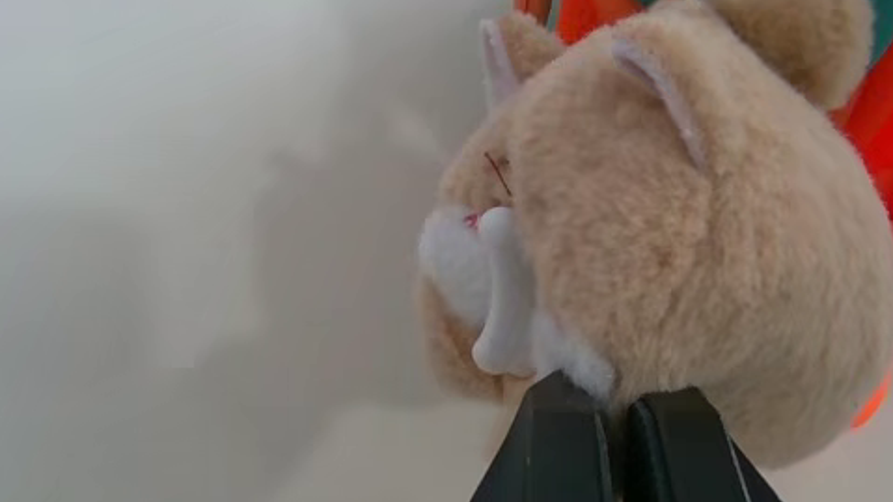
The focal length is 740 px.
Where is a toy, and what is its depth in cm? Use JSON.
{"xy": [701, 245], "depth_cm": 8.6}
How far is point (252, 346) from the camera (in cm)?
21.7
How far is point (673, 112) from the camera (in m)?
0.088
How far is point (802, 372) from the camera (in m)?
0.100
